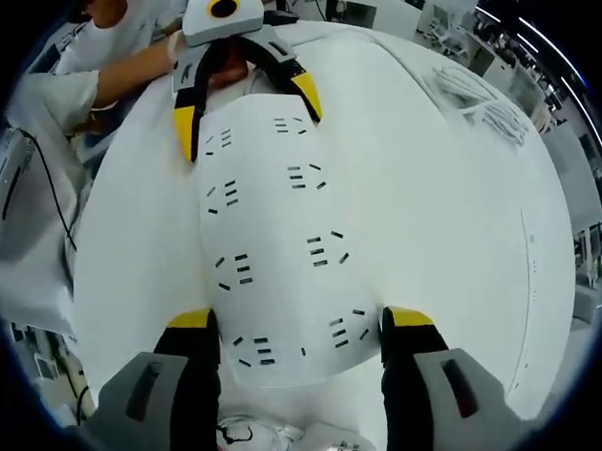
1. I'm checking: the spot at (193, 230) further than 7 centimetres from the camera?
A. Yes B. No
A.
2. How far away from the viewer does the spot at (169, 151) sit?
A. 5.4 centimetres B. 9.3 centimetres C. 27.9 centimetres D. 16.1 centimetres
D.
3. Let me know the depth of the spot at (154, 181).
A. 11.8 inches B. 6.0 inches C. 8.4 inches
B.
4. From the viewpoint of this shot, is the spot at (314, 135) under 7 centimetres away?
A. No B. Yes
A.
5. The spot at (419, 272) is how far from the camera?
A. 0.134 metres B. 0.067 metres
A.
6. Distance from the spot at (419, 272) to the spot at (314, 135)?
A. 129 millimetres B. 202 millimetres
A.
